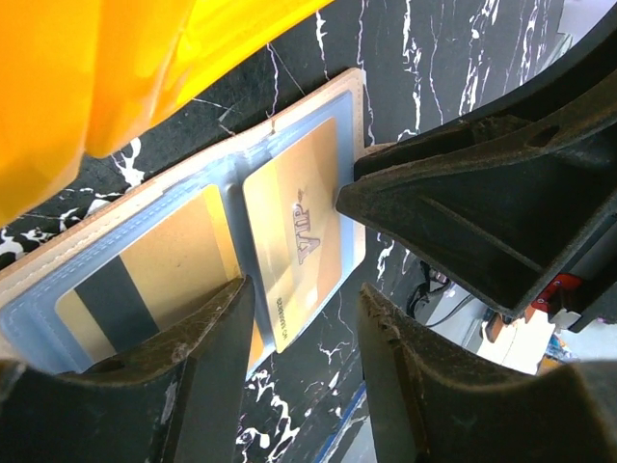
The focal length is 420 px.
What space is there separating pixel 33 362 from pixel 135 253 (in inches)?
1.32

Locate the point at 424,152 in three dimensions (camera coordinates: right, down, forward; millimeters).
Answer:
(47, -32, 170)

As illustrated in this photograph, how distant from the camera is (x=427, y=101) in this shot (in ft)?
0.792

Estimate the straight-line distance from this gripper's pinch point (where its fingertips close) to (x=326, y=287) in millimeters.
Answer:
50

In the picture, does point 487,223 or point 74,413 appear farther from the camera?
point 487,223

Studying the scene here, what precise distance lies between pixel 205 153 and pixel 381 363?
0.246 ft

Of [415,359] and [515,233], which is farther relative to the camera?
[515,233]

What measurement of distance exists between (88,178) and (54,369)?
4.6 centimetres

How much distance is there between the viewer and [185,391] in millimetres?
68

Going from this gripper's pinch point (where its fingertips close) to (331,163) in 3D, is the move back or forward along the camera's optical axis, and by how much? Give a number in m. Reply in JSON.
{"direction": "forward", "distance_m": 0.019}

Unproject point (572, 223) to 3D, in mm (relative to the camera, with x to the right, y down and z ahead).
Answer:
(83, -3, 130)

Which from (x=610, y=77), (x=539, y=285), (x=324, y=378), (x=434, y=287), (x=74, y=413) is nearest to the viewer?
(x=74, y=413)

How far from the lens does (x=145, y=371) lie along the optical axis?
2.66 inches

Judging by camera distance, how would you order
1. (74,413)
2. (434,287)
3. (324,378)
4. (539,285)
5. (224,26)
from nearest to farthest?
1. (74,413)
2. (224,26)
3. (539,285)
4. (324,378)
5. (434,287)

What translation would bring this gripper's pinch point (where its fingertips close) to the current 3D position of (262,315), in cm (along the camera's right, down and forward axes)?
(-1.5, 1.4, 1.4)

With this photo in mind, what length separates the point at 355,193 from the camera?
0.163 meters

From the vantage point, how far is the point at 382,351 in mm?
90

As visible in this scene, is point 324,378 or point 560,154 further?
point 324,378

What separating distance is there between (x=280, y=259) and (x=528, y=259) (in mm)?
87

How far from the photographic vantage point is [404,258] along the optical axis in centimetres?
30.6

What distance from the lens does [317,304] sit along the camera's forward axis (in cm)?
19.5

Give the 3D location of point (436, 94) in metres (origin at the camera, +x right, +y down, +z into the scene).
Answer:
(0.076, -0.082, 0.248)

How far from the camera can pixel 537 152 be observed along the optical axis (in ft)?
0.388

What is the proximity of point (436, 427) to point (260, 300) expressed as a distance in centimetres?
11.1

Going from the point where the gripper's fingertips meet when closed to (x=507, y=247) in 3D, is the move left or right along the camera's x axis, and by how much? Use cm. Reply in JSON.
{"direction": "right", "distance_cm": 7.1}

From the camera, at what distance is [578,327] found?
142mm

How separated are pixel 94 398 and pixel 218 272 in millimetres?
92
